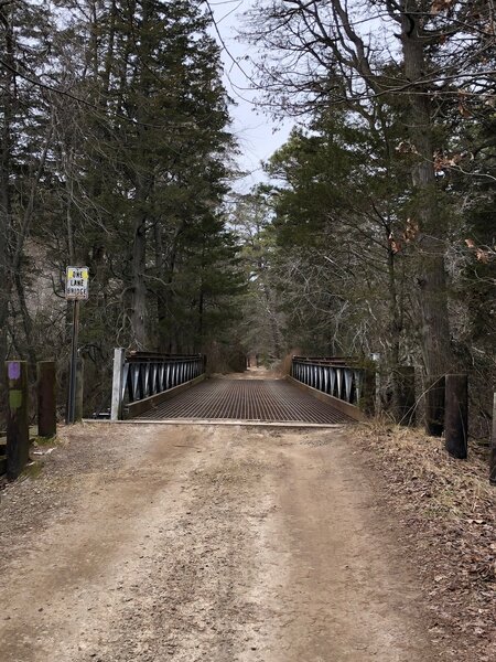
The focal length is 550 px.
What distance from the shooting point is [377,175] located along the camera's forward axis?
24.5 feet

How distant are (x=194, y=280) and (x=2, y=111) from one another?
9788 millimetres

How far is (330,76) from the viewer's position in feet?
30.0

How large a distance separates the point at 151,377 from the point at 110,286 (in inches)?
396

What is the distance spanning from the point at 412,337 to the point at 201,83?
11602 mm

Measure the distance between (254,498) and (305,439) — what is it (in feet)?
8.28

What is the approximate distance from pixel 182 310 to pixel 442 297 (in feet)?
51.2

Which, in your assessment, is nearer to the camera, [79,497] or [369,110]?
[79,497]

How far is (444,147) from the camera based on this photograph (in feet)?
30.0

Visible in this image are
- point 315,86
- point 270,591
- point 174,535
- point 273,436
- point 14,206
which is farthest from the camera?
point 14,206

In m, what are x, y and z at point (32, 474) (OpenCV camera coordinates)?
(-2.07, 1.38, 5.24)

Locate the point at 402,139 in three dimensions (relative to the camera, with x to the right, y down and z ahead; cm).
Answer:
(215, -266, 760)

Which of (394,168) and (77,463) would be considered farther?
(394,168)

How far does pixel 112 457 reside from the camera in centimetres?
601

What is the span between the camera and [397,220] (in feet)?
24.6

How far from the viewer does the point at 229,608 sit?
9.36 feet

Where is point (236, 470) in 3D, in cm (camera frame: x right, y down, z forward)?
(-12, 139, 545)

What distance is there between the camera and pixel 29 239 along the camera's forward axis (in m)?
16.7

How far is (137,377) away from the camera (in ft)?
30.8

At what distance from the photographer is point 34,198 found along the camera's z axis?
46.2 ft

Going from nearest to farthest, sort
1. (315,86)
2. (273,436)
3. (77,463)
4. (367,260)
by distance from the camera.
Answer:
1. (77,463)
2. (273,436)
3. (315,86)
4. (367,260)

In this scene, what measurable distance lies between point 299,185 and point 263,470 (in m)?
5.30

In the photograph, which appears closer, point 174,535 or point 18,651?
point 18,651
